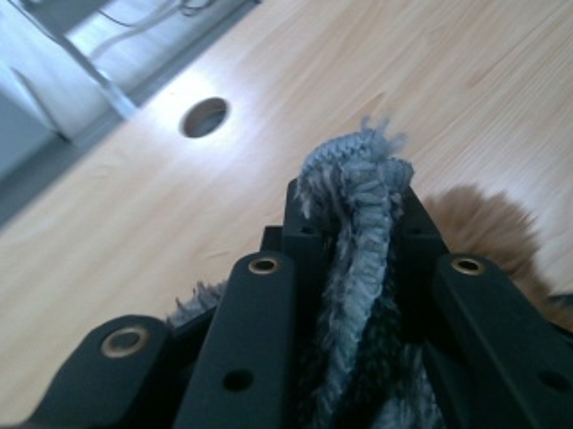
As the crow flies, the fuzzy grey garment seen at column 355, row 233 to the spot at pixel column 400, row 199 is 1.4 cm.
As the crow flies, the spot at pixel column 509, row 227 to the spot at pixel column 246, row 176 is 19.0 cm.
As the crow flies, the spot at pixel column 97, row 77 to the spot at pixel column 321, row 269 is 185.9 cm.
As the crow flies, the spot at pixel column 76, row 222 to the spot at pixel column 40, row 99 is 183.6 cm.
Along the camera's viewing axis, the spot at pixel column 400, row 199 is 9.0 cm out.
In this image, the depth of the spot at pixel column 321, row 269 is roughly 8.8 cm.
